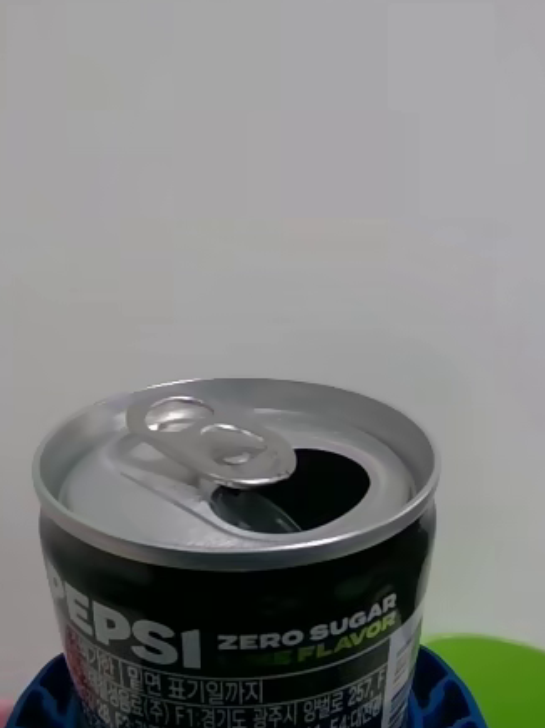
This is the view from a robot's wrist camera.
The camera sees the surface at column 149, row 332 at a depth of 13 inches.
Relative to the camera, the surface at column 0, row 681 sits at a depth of 12 inches.
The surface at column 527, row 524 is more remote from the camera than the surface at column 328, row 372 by 4 inches.
